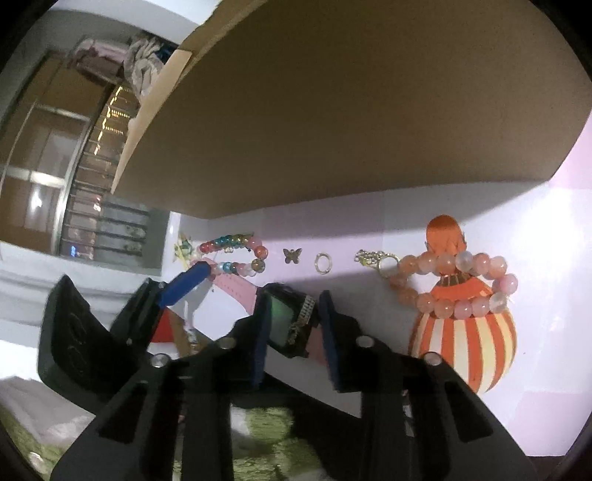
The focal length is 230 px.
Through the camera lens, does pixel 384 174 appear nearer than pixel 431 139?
No

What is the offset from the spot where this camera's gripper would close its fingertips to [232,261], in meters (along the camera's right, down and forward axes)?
(-0.053, -0.022, 0.058)

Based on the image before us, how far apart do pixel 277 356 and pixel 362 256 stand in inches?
3.51

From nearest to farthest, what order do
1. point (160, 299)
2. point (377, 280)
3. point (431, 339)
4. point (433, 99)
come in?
point (433, 99), point (431, 339), point (377, 280), point (160, 299)

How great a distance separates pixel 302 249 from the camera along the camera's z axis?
0.14m

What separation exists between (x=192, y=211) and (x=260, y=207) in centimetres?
6.6

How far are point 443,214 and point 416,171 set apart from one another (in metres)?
0.03

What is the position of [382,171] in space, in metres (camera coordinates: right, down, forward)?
(0.037, -0.030, 0.088)

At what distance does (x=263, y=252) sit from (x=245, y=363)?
0.10 meters

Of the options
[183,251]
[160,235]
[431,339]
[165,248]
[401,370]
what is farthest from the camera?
[160,235]

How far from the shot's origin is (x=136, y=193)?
130 mm

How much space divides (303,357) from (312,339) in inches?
0.61

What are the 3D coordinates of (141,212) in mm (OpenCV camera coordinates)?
(-1565, -316, 1954)

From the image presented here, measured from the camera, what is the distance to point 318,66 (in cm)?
3.6

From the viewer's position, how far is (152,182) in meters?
0.11

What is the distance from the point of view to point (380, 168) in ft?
0.28

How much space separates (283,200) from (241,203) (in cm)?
3.3

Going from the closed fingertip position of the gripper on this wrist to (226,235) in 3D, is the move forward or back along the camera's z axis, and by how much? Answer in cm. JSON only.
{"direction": "forward", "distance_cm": 7.0}

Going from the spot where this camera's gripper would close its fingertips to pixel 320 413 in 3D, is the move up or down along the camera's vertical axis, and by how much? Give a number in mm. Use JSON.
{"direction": "down", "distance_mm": 72}

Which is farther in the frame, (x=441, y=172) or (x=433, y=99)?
(x=441, y=172)

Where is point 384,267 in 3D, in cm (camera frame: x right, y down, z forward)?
(4.5, 1.2, 10.7)

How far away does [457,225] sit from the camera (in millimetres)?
85

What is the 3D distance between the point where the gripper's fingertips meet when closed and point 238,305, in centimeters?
6.7

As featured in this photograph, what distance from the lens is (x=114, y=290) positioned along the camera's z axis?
1069mm

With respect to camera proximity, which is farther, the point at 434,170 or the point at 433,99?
the point at 434,170

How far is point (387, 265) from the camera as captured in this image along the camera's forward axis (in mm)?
106

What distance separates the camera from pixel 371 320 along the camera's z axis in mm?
106
